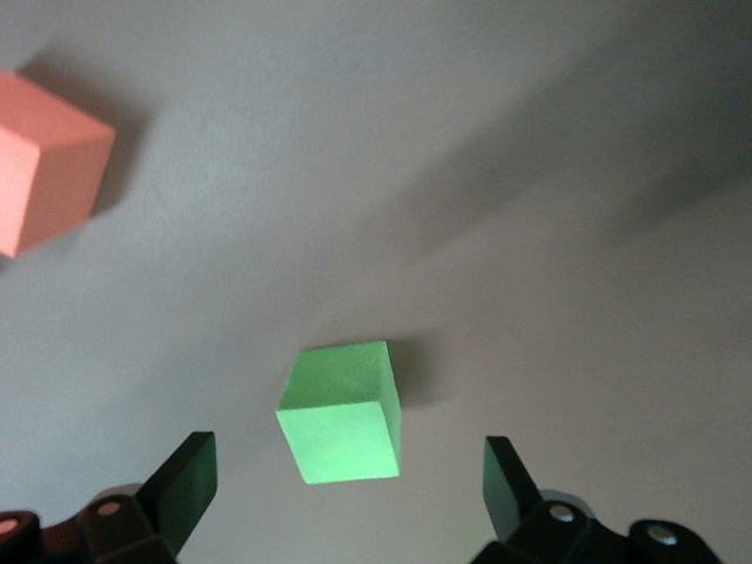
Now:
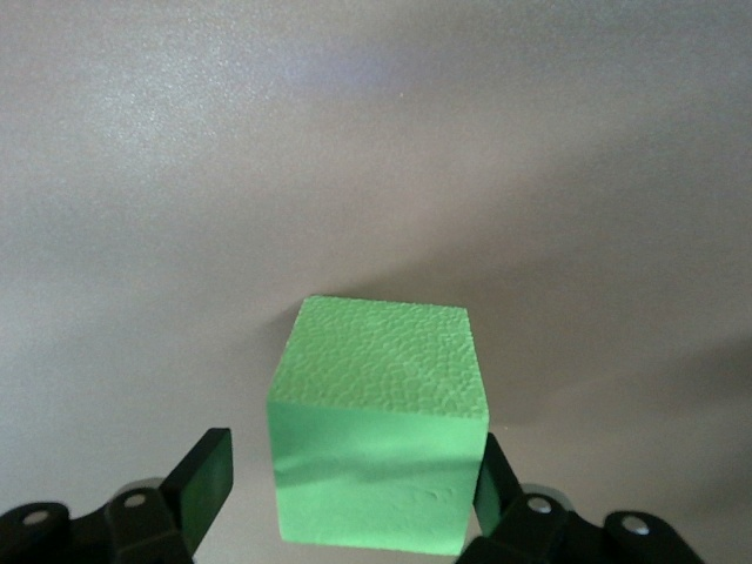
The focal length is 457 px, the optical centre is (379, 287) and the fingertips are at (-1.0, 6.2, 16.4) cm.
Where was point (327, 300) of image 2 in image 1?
[308, 352]
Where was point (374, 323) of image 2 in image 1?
[332, 361]
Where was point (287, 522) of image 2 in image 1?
[306, 473]
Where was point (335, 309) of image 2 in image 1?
[312, 356]
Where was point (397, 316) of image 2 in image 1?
[345, 354]
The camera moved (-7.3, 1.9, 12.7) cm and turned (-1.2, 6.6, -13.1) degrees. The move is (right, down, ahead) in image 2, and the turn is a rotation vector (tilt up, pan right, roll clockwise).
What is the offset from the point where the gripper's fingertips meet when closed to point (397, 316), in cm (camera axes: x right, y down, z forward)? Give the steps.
Match in image 1: (345, 354)
Lens distortion: small
Without the rotation = (345, 354) rotated by (1.2, -6.6, 13.1) degrees = (278, 330)
Parallax in x = 278 - 397 = -119 px
Pixels from centre = 278 - 379 = -101 px
Depth = (focal length * move right - pixels from centre * move ahead) / parallax = (457 * (-7.3) - (-101) * 12.7) / (-119) = (-3336.1 - (-1282.7)) / (-119) = -2053.4 / (-119) = 17.3 cm
Right of the camera = (x - centre x) * depth / focal length = (397 - 379) * 17.3 / 457 = 0.7 cm
Down from the camera = (y - centre y) * depth / focal length = (316 - 287) * 17.3 / 457 = 1.1 cm
Offset = (right, down, depth) - fingertips = (0.7, 1.1, 17.3) - (-1.0, 6.2, 16.4) = (1.7, -5.1, 0.9) cm
Would the fingertips close on that exact spot? no
